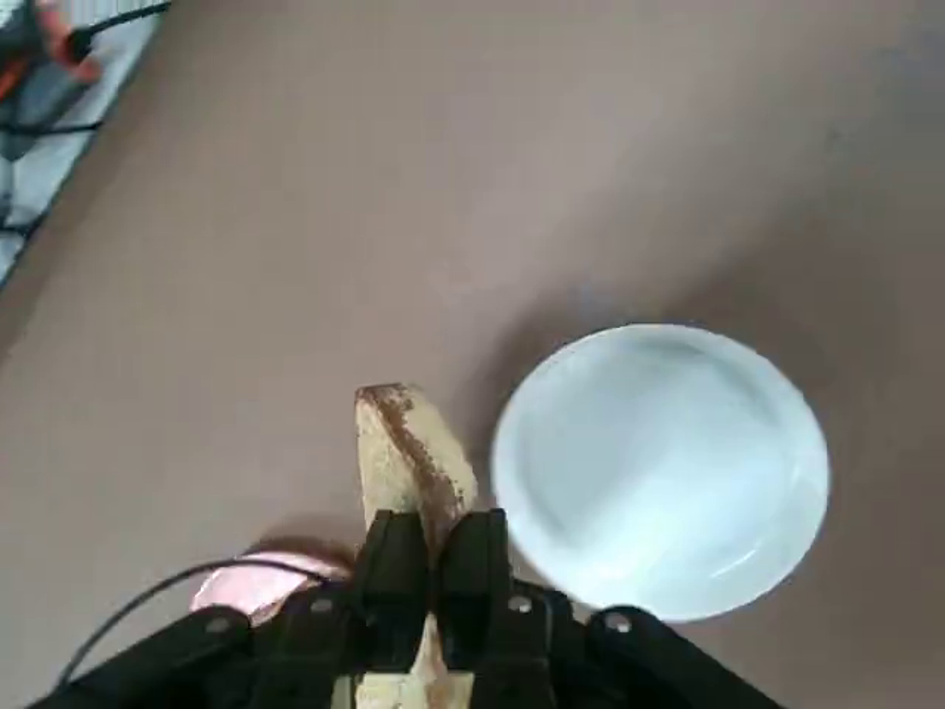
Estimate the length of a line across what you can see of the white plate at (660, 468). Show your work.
Physical span ≈ 18.9 cm
Opposite edges: (496, 439), (826, 502)
Span in the image = sqrt((826 - 496)^2 + (502 - 439)^2) = 336 px
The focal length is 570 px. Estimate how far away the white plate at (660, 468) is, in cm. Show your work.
Distance from the camera = focal length * physical span / span in the image = 570 * 18.9 / 336 = 32.1 cm
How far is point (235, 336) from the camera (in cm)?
40.1
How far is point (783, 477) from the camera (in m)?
0.320
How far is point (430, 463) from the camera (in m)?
0.140
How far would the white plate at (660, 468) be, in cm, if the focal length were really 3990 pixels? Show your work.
Distance from the camera = focal length * physical span / span in the image = 3990 * 18.9 / 336 = 224.4 cm
